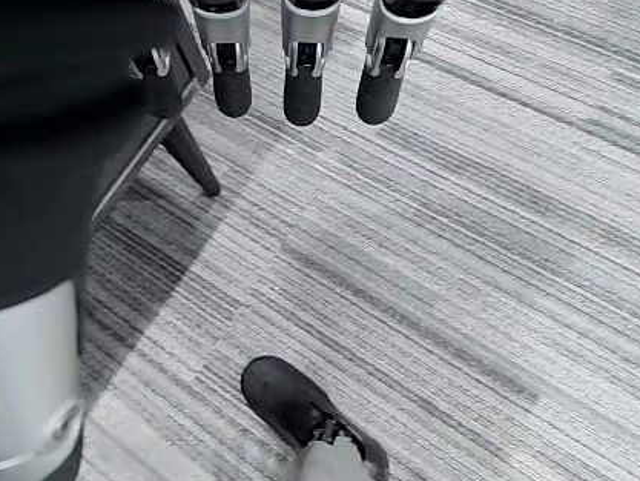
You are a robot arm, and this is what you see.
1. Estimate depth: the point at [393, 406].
562 mm
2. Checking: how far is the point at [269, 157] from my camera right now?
662 mm
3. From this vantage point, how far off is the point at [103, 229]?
642 mm
